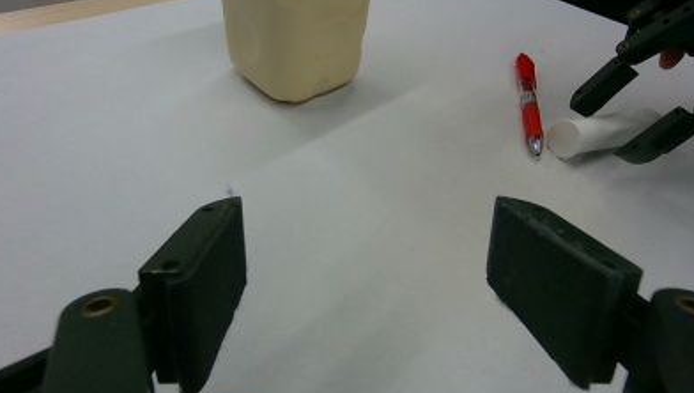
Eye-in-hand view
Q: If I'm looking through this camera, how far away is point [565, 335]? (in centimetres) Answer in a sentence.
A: The depth of point [565, 335] is 7.8 cm.
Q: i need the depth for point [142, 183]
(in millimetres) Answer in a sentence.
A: From the viewpoint of this photo, point [142, 183] is 222 mm away.
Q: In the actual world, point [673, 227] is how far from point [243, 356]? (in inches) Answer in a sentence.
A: Going straight from point [673, 227] to point [243, 356] covers 10.6 in.
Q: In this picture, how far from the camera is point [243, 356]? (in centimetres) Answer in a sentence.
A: The distance from the camera to point [243, 356] is 16.4 cm.
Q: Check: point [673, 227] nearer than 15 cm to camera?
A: No.
